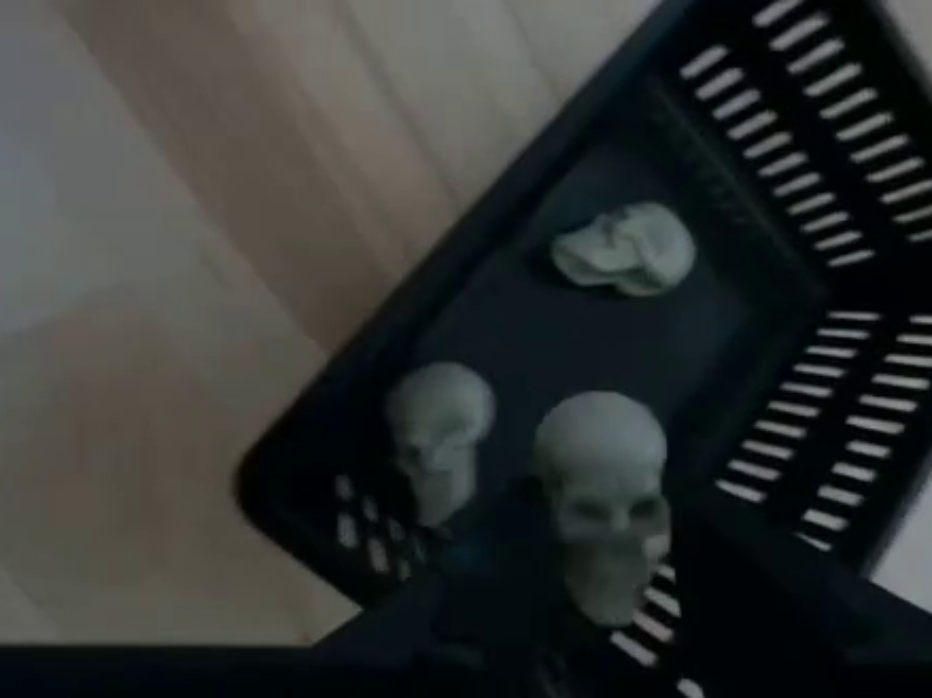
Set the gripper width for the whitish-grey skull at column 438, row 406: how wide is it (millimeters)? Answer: 20 mm
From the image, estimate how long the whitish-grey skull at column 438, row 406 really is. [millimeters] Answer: 32 mm
